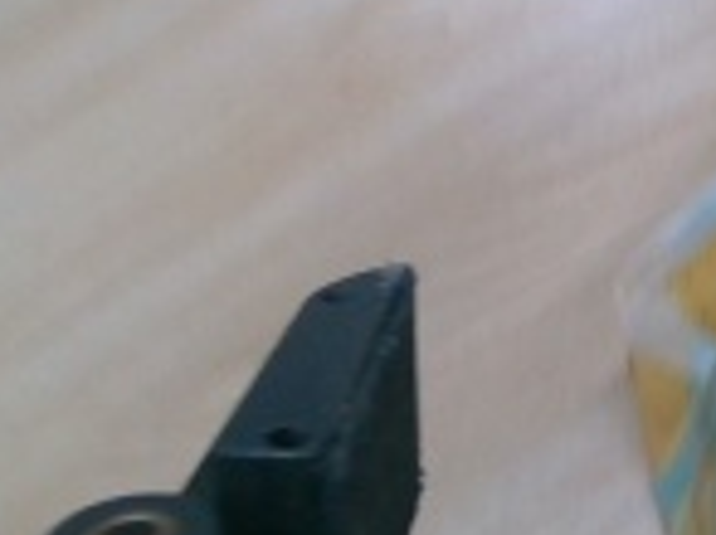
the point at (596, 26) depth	24.8cm.
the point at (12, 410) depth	23.6cm.
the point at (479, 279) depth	21.9cm.
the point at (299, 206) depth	24.4cm.
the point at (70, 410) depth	23.2cm.
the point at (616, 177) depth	22.2cm.
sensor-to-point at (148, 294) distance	24.3cm.
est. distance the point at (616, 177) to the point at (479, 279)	3.7cm.
